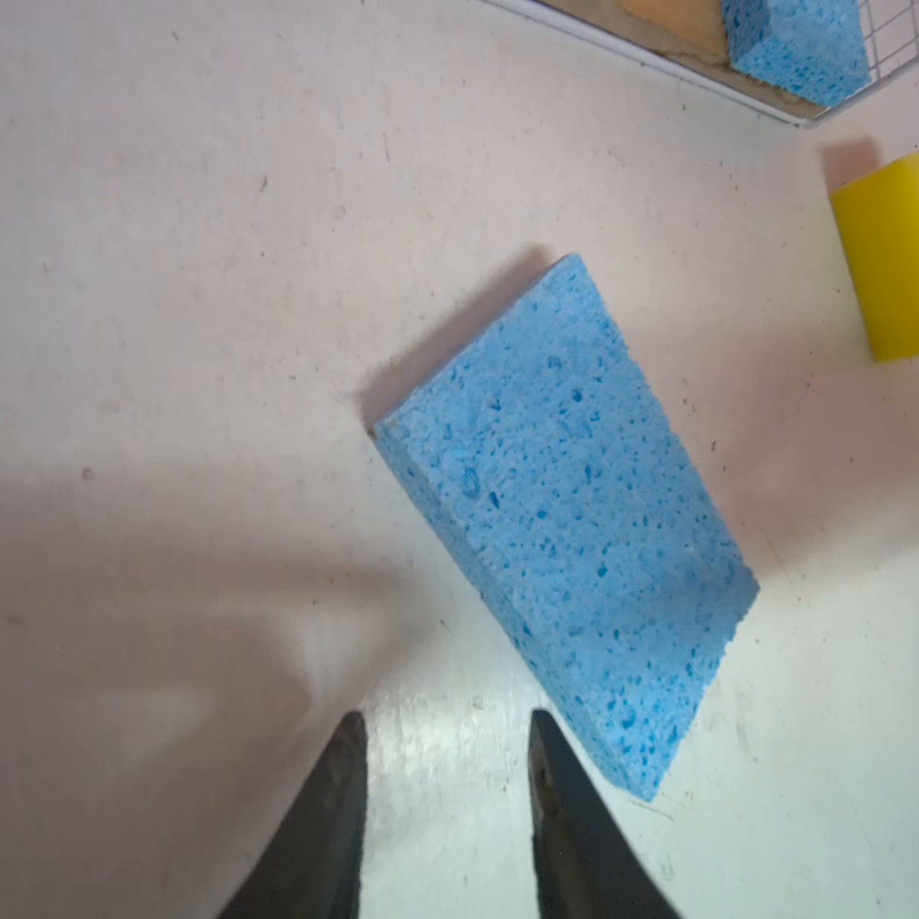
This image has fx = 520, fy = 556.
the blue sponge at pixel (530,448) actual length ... 0.117 m
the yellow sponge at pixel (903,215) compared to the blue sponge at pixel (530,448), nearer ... the blue sponge
